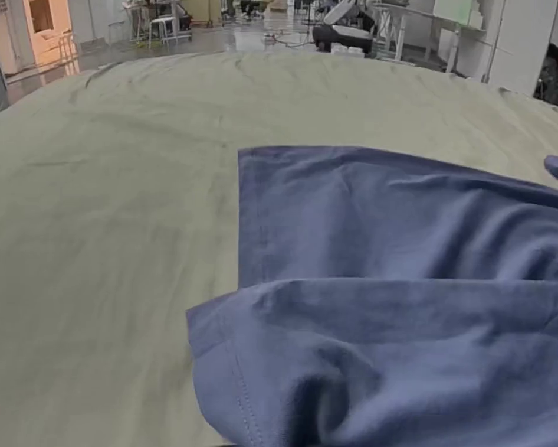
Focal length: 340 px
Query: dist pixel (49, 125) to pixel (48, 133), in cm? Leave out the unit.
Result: 4.7
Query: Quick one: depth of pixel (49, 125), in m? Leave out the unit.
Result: 0.501
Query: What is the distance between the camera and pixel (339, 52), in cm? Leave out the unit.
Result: 321.8
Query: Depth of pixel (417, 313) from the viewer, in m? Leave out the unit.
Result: 0.184
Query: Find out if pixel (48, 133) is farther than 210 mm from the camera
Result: yes
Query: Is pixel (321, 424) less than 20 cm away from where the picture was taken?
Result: yes
